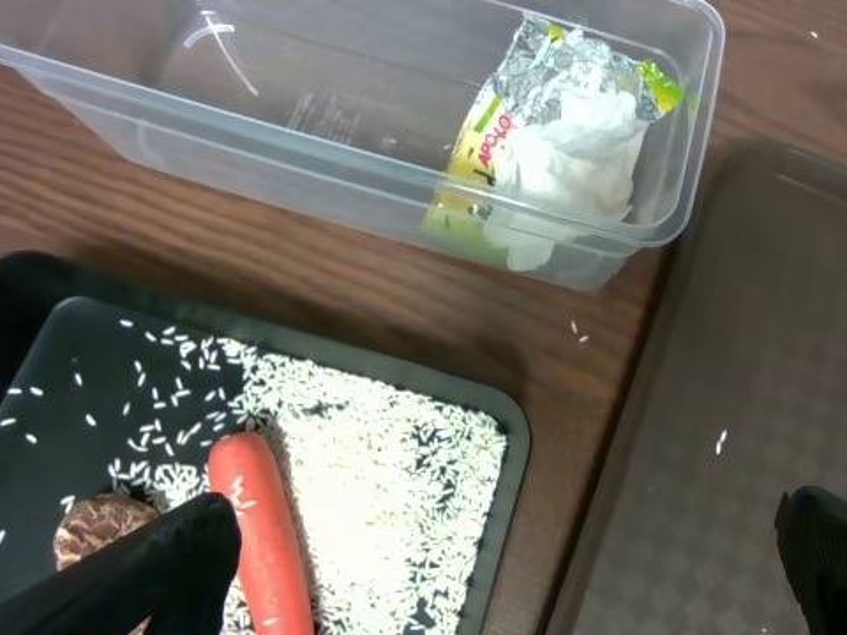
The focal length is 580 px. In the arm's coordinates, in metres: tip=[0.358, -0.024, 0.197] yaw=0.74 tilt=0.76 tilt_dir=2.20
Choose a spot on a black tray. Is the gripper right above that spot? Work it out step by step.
Black tray: pixel (37, 311)
Where the gripper would land: (465, 504)
Error right in the image ≈ -0.222 m
Error up in the image ≈ 0.093 m
Image right, in the arm's axes = (cos(yaw), sin(yaw)) = (cos(0.74), sin(0.74)) = (0.738, 0.674)
Image up, in the arm's axes = (-sin(yaw), cos(yaw)) = (-0.674, 0.738)
Move = error right * image right + error up * image up = -0.222 * (0.738, 0.674) + 0.093 * (-0.674, 0.738) = (-0.227, -0.081) m
New position = tip + move = (0.358, -0.024) + (-0.227, -0.081) = (0.131, -0.105) m
Length of the move = sqrt((-0.227)^2 + (-0.081)^2) = 0.241 m
Lined up (within 0.02 m)? 0.241 >= 0.02, so no
